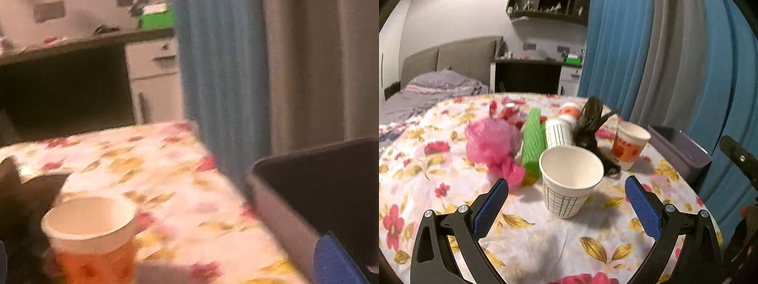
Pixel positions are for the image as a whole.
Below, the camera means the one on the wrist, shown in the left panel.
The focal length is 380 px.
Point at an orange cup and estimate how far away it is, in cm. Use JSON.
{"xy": [96, 255], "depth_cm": 26.2}
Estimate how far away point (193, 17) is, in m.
1.182
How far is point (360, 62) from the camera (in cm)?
44.9
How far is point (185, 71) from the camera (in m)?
1.443
